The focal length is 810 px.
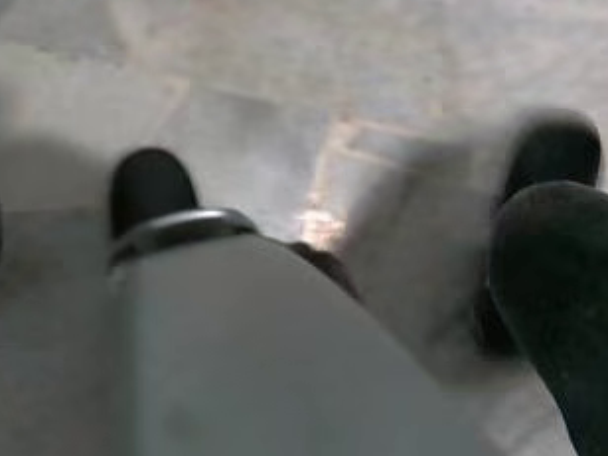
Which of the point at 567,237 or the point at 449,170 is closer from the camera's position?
the point at 567,237

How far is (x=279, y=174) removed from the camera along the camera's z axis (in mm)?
624

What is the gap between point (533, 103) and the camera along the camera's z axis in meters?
0.654

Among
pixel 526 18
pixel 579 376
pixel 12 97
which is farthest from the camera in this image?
pixel 526 18

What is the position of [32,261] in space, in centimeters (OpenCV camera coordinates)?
(-20.7, 2.7, 59.8)

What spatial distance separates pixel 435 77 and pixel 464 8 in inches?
2.35

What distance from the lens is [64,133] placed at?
1.941ft

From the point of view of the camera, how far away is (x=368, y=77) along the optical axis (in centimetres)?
62.8

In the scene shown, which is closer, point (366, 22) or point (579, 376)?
point (579, 376)

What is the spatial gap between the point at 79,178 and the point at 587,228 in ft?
1.795

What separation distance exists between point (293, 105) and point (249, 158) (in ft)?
0.175

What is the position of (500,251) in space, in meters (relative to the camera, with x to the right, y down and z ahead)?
(0.024, 0.003, 0.104)

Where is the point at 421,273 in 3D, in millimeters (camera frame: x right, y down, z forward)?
(90, 34, 651)

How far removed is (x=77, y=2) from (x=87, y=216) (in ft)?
0.538

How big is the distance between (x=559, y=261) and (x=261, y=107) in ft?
1.759

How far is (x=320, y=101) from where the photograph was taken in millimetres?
624

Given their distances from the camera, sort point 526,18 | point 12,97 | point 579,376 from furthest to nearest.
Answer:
point 526,18 → point 12,97 → point 579,376

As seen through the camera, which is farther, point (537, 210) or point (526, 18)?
point (526, 18)

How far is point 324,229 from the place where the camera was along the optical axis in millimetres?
634

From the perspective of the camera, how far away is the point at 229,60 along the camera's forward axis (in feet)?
1.995

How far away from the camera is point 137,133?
60.1cm

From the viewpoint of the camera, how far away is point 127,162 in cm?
51.7

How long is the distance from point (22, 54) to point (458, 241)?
0.369 m
